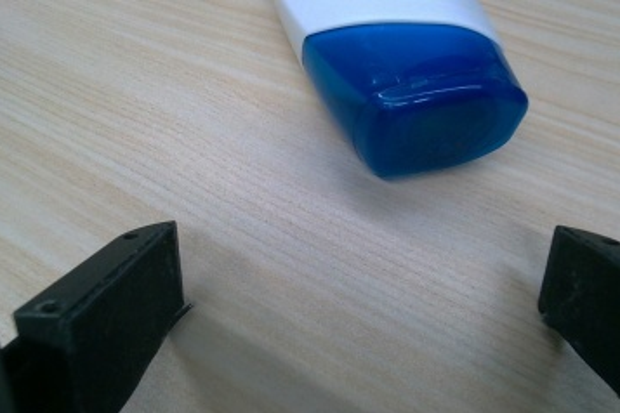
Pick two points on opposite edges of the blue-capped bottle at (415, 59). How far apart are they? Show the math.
True size ≈ 4.9 cm
Edges: (327, 104), (489, 23)
Size in the image = sqrt((489 - 327)^2 + (104 - 23)^2) = 181 px
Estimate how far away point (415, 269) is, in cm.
10.1
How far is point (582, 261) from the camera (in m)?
0.07
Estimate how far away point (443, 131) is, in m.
0.10
